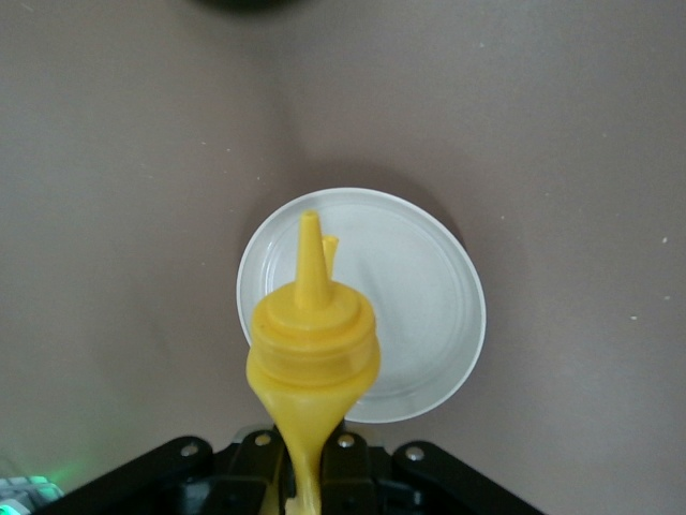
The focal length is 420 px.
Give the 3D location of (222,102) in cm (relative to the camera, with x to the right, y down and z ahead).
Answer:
(-10.0, -12.8, 33.6)

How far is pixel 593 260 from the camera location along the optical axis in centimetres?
28.7

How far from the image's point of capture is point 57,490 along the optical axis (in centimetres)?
54.8

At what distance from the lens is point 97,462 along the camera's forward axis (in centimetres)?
51.0

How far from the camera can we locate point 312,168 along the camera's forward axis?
1.077ft

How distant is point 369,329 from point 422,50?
23.4cm

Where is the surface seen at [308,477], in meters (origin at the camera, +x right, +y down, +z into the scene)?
(-0.011, 0.064, 0.121)

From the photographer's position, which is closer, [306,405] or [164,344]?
[306,405]

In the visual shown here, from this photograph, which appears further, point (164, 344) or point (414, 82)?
point (164, 344)

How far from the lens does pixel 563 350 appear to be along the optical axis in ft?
1.02

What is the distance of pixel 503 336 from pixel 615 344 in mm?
77

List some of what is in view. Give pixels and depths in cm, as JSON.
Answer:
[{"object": "yellow squeeze bottle", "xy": [311, 354], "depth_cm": 11.5}]

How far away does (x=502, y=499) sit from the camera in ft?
0.30

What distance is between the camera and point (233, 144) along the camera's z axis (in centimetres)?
34.3

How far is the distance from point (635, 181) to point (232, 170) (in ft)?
0.97

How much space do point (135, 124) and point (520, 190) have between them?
326 mm

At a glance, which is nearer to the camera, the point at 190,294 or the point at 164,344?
the point at 190,294

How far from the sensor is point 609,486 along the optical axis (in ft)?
1.08
